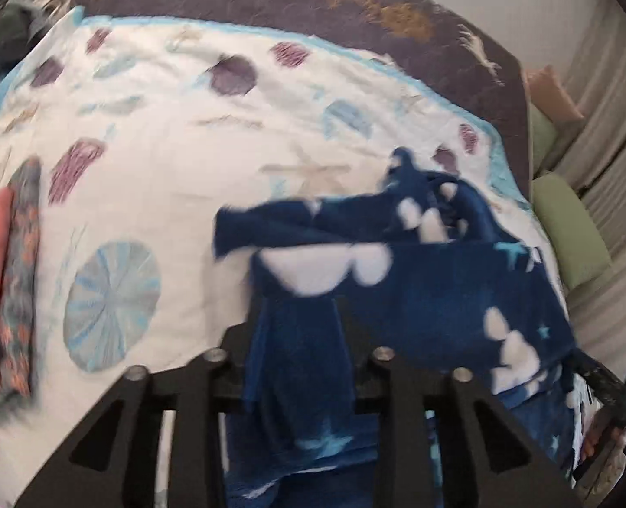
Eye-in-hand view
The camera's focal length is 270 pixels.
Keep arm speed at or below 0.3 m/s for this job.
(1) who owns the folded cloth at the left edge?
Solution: can't tell from the photo
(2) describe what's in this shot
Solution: A black gripper is over a bed with a white seashell-print cover, with a navy cloth patterned in white shapes and stars in front of it, more folded cloth at the left and a green cushion at the right.
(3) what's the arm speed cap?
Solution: 0.3 m/s
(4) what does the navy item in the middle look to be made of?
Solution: soft fleece-like fabric
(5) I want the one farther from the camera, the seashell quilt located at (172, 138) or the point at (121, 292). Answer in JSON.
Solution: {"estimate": "seashell quilt located at (172, 138)"}
